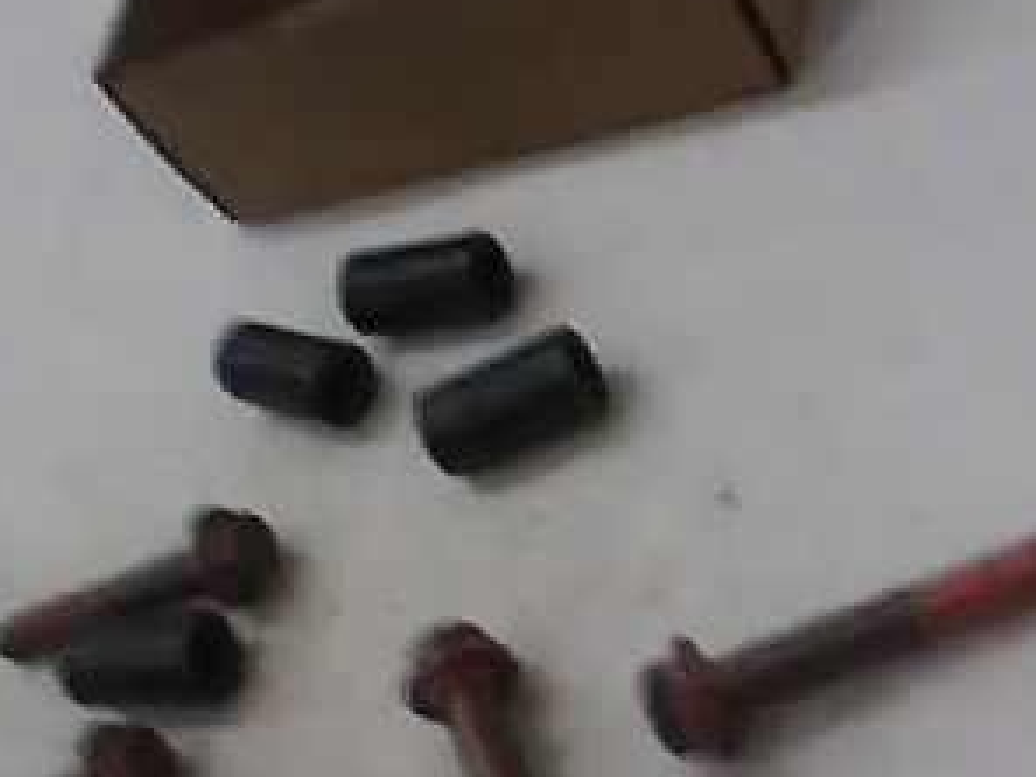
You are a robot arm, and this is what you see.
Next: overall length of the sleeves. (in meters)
The actual length of the sleeves is close to 0.037m.
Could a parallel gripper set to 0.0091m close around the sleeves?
No
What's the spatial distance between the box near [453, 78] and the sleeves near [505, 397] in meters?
The distance from the box to the sleeves is 0.081m.
